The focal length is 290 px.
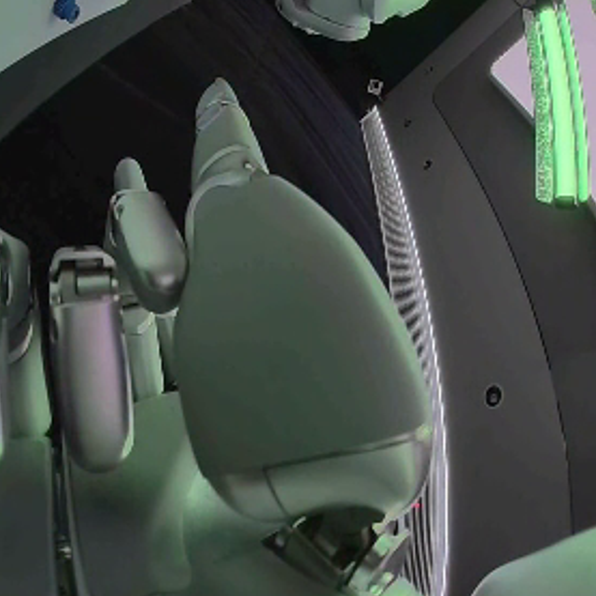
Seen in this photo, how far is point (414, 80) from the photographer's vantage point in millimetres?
2354

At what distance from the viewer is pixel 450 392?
1388mm

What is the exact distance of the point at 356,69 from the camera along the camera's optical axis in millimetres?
2321

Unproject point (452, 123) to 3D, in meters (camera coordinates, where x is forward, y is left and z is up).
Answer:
(1.906, -1.213, 0.935)

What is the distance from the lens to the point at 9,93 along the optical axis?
0.515 feet

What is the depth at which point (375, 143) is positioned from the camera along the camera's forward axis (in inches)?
96.20

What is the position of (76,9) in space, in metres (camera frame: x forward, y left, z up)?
(0.148, 0.187, 0.204)

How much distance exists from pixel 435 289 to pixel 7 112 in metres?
1.842

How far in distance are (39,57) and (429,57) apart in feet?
10.065

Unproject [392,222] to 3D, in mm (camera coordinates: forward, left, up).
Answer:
(2036, -684, 397)

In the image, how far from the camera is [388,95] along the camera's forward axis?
2.547m

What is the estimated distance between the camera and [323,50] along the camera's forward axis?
218.6cm

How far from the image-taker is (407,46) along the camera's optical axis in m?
2.252

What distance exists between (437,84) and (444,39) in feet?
1.816

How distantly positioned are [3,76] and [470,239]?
6.325ft

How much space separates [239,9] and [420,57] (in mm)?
1839

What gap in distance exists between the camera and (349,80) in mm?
2372
